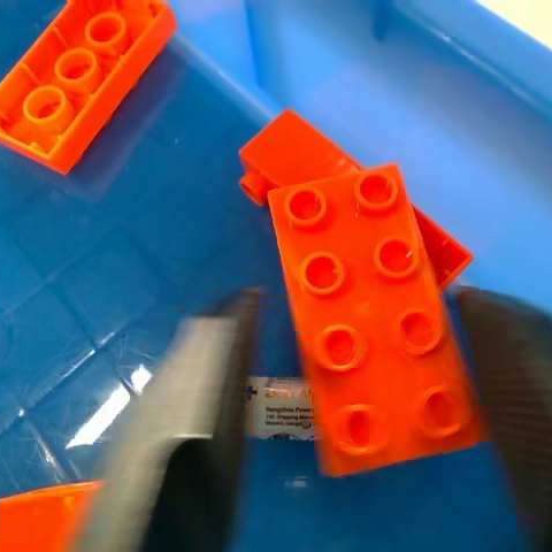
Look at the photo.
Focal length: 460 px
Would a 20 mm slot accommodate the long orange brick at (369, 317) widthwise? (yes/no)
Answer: No
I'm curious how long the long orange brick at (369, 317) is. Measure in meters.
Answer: 0.061 m
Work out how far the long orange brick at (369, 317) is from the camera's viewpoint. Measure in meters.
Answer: 0.093 m
